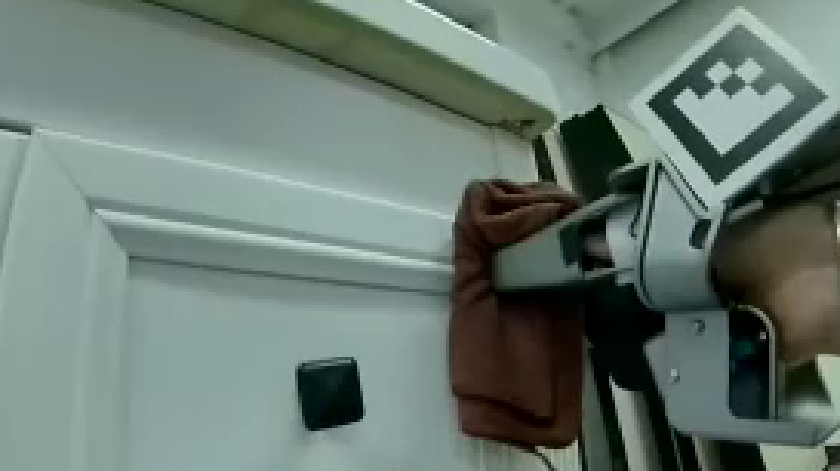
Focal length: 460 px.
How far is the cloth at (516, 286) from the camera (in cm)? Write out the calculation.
Physical span ≈ 15.1 cm
Opposite edges: (516, 183), (516, 447)
Span in pixels = 447 − 183 = 264 px
Depth = focal length × physical span ÷ span in pixels = 460 × 15.1 ÷ 264 = 26.3 cm
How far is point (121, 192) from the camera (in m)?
0.186
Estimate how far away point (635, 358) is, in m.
0.212
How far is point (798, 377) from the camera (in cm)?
14.5
